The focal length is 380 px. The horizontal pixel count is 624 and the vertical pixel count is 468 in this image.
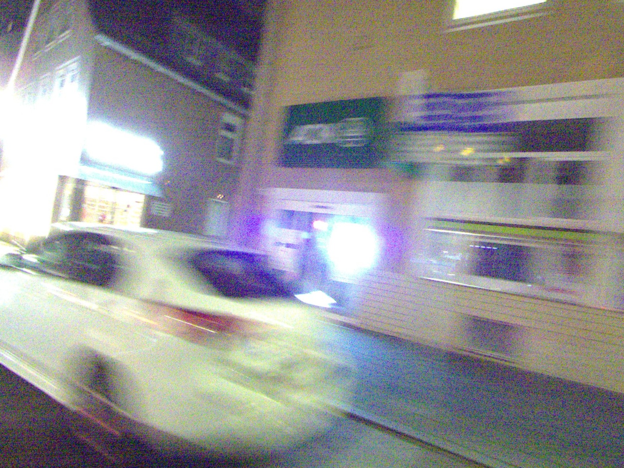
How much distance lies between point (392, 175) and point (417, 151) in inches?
154

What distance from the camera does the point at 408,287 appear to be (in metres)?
7.44

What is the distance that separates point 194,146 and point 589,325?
13.7 meters

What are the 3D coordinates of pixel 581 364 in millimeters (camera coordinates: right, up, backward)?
(4140, -1924, -5879)

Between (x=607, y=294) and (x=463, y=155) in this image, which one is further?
(x=607, y=294)

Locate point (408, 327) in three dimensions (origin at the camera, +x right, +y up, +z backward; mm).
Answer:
(1856, -1723, -7340)

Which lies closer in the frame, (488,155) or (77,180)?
(488,155)

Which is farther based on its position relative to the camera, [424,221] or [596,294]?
[424,221]

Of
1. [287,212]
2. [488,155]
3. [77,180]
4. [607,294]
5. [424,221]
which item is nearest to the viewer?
[488,155]

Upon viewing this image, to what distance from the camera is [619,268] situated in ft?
18.9

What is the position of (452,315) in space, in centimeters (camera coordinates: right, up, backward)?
(255, -143, -698)

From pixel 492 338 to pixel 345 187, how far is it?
13.4 ft

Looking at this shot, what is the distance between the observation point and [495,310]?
6.61 metres

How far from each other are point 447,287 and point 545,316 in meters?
1.58

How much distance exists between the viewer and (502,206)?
6.89m

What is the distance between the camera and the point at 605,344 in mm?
5764

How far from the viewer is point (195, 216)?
15.4 metres

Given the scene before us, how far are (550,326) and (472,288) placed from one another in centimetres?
128

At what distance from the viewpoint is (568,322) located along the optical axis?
6041mm

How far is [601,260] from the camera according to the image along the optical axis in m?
5.90

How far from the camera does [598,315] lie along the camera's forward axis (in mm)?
5815

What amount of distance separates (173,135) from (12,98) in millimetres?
10612

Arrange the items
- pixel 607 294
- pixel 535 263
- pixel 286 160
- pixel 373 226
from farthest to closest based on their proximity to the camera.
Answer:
pixel 286 160
pixel 373 226
pixel 535 263
pixel 607 294
